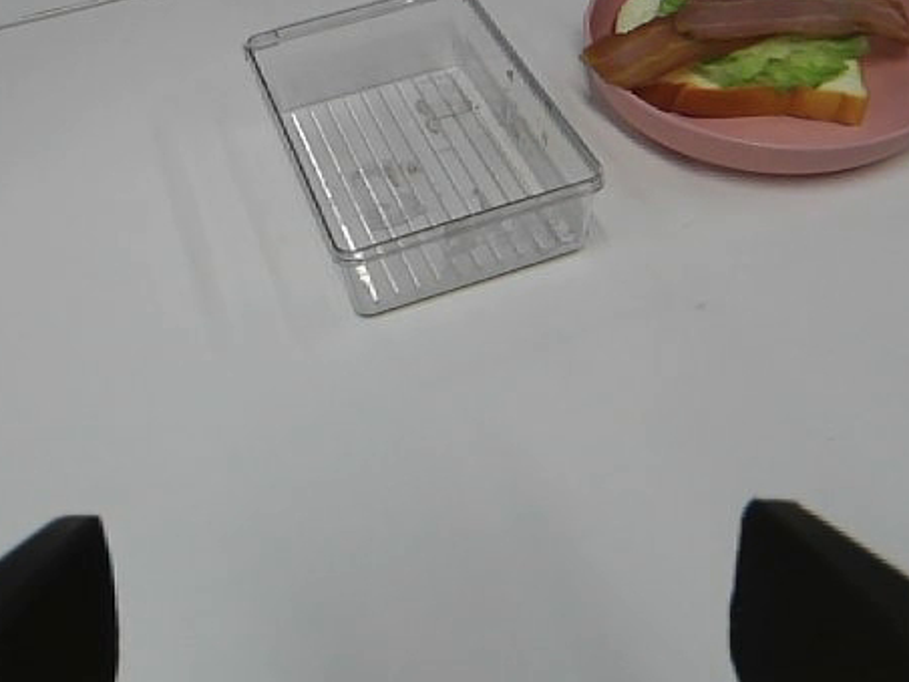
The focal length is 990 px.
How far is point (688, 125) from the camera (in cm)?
51.1
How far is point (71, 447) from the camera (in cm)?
43.6
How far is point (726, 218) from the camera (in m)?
0.503
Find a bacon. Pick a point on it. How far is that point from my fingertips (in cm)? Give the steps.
Where the fingertips would meet: at (416, 577), depth ≈ 12.1 cm
Bacon: at (753, 13), depth ≈ 54.0 cm
Ahead = object depth - fingertip depth = 54.0 - 12.1 = 41.9 cm
Right of the fingertips ≈ 18.2 cm
Down from the fingertips ≈ -19.5 cm
Total distance = sqrt(ahead^2 + right^2 + down^2) = sqrt(41.9^2 + 18.2^2 + (-19.5)^2) = 49.7 cm
